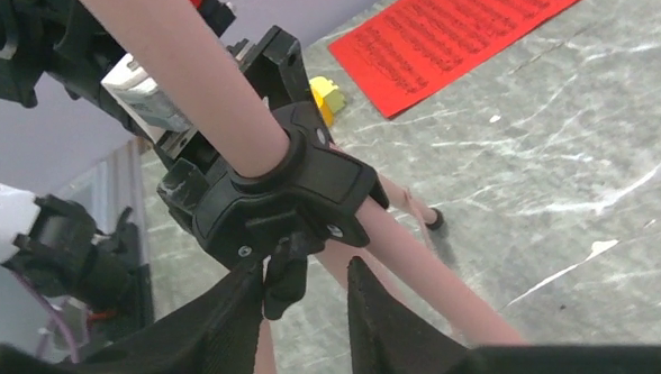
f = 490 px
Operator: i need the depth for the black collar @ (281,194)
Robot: 14.2 cm.
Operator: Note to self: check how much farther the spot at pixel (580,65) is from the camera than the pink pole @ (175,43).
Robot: 38.1 cm.
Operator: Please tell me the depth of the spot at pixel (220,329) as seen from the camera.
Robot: 8.8 cm.
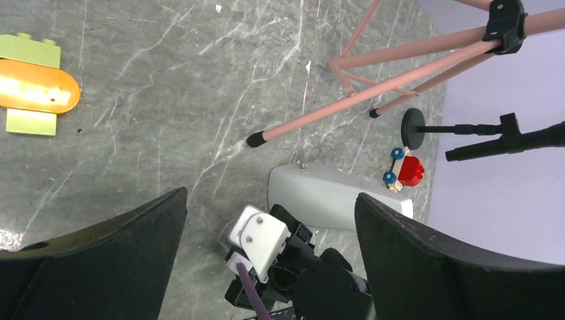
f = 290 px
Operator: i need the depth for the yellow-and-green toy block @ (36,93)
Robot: 23.8 cm.
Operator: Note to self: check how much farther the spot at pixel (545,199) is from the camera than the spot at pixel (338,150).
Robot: 15.6 cm.
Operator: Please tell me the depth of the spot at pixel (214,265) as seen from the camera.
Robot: 40.0 cm.
